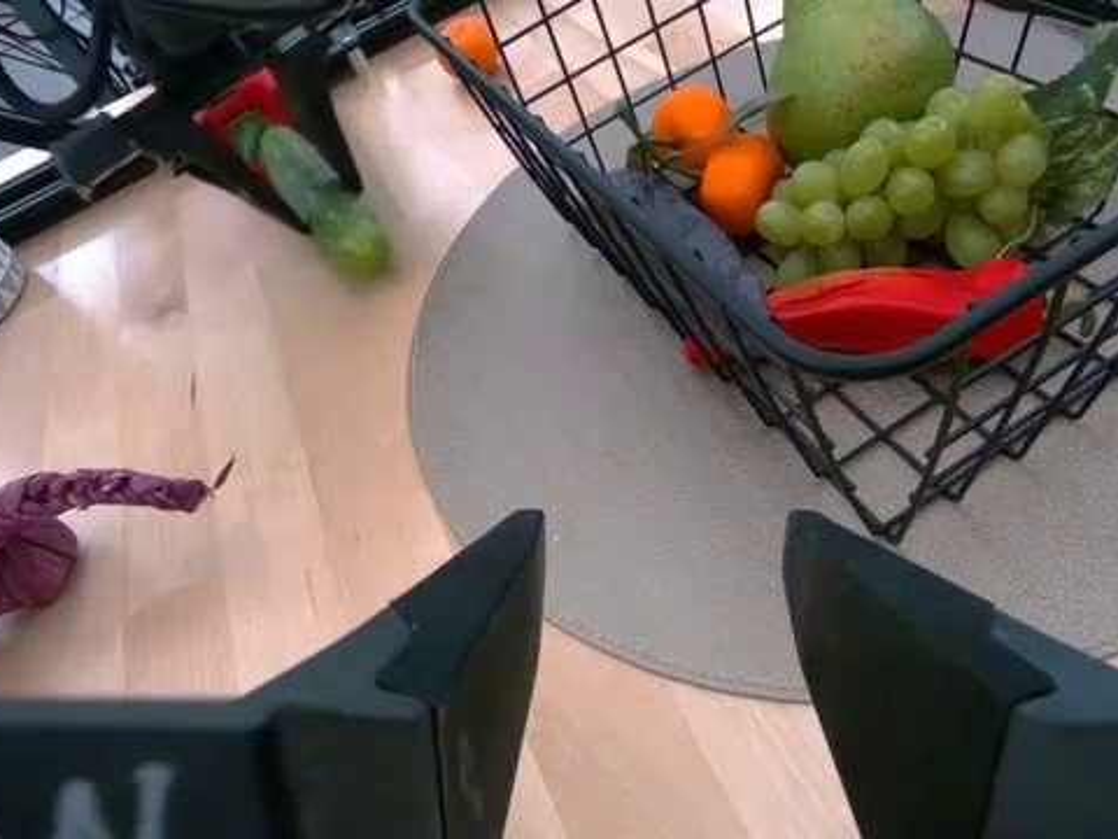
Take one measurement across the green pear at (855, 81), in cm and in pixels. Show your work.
True size ≈ 7.5 cm
Edges: (769, 81), (953, 81)
Apparent size = 953 − 769 = 184 px
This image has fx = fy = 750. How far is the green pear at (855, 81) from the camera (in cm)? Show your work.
Distance = focal length × true size ÷ apparent size = 750 × 7.5 ÷ 184 = 30.6 cm
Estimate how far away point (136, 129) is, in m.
0.360
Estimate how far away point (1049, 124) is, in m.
0.274
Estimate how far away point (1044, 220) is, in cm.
30.5
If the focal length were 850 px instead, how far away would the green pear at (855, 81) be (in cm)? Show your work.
Distance = focal length × true size ÷ apparent size = 850 × 7.5 ÷ 184 = 34.6 cm
